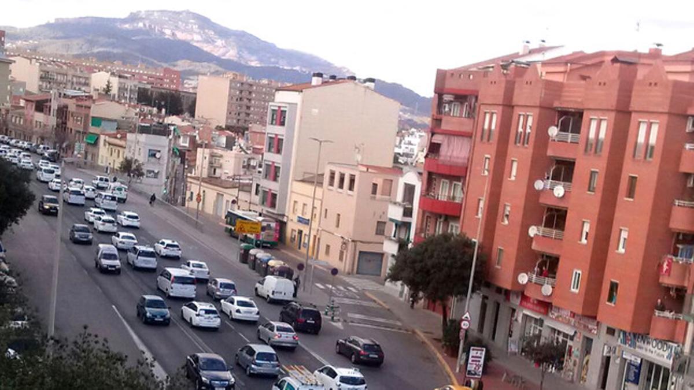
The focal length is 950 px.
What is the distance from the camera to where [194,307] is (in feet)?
144

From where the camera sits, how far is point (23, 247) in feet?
194

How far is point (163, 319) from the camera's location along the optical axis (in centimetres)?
4275

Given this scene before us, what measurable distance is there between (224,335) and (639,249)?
731 inches

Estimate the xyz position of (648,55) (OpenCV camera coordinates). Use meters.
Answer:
(15.74, -7.32, 49.75)

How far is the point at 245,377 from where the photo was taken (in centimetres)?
3559

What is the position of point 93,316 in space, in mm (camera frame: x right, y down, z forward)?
(-11310, 5442, 42438)

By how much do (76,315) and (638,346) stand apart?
24435mm

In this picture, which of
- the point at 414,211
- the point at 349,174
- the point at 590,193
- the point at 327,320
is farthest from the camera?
the point at 349,174

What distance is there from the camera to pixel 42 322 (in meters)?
36.1

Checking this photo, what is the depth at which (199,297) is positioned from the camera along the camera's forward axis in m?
52.3

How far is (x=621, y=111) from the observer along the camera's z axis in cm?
4231

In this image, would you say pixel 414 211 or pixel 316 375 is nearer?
pixel 316 375

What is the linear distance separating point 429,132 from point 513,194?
12.7 m

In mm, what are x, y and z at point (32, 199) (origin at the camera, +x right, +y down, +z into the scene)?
(-17610, 227, 53312)

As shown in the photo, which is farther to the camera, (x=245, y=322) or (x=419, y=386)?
(x=245, y=322)

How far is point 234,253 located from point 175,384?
175ft

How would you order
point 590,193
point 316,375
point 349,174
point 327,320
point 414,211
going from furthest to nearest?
point 349,174 → point 414,211 → point 327,320 → point 590,193 → point 316,375

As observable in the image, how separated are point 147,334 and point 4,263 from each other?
9655 mm

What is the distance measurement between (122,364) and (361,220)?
183 ft

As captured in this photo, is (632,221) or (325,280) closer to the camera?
(632,221)

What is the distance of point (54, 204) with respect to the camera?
247 ft

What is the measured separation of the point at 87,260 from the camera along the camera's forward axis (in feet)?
190
